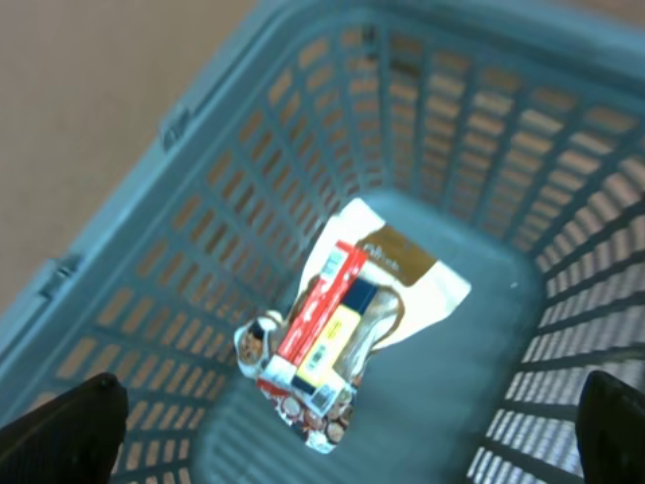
Looking through the camera, the grey basket located at (581, 269) is about 33.9 centimeters away.
The z-distance from the camera to the point at (141, 257) is 27.1 centimeters.
The point at (591, 94) appears at a camera distance of 24.4 centimeters.
Going straight from the grey basket located at (581, 269) to the point at (113, 332) covers 34.5 centimeters.
Relative to the camera, the point at (547, 129) sits at a depth of 28.4 centimeters.
